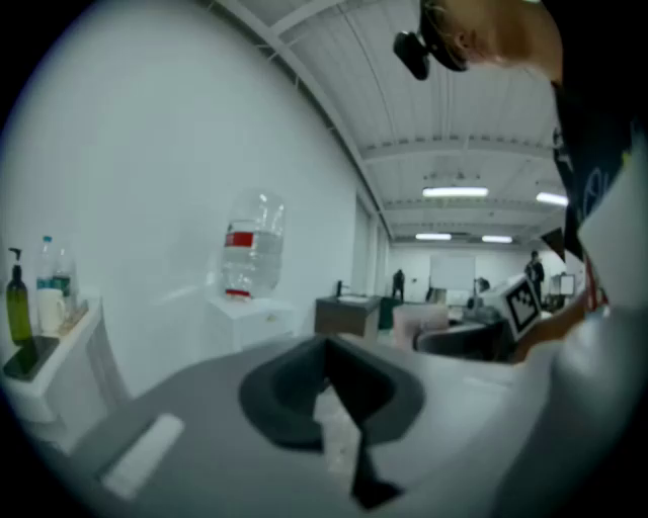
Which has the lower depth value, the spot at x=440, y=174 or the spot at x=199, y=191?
spot at x=199, y=191
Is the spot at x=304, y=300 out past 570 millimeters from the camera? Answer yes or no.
Yes.
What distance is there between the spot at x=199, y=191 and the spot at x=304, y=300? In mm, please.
1032
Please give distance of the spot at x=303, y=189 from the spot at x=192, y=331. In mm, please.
1204
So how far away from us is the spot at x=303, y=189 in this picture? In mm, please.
1212
